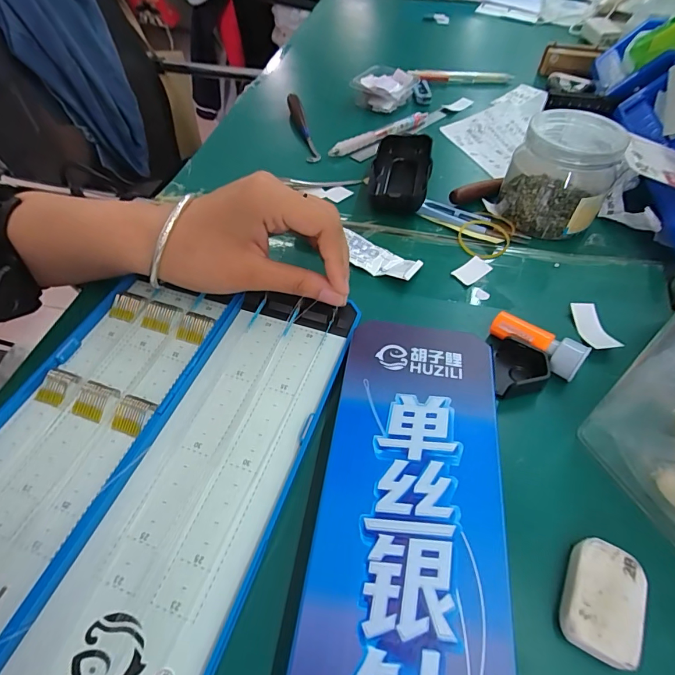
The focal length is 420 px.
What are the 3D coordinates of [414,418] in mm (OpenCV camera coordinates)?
(42, 44, 227)

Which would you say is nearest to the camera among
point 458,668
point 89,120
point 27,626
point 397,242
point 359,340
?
point 458,668

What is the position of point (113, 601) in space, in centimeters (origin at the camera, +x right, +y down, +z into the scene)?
(-10.2, 12.0, 18.9)

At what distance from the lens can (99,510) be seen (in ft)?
0.70

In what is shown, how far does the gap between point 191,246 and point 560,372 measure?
0.24 metres

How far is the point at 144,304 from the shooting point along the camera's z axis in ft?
0.97

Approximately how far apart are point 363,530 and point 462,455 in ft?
0.21

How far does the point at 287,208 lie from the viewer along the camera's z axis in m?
0.25

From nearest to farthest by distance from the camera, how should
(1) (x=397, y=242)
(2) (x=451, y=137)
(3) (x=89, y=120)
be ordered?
(1) (x=397, y=242) → (2) (x=451, y=137) → (3) (x=89, y=120)

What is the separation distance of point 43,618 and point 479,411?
9.04 inches

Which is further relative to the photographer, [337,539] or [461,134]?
[461,134]

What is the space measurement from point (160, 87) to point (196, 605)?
111.5 cm

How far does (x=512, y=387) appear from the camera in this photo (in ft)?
0.83

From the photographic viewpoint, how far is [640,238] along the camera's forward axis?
0.37 m

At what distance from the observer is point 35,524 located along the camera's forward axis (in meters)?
0.21

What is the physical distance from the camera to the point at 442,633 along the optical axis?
16.6 centimetres

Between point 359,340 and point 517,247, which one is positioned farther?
point 517,247

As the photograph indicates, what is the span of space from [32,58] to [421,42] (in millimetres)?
676

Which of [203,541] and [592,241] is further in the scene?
[592,241]

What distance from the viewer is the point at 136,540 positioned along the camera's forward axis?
20.5 centimetres

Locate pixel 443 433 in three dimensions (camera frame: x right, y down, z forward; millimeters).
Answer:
(56, 51, 221)

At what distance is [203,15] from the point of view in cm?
153.5

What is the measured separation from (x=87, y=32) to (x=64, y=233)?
0.72 meters
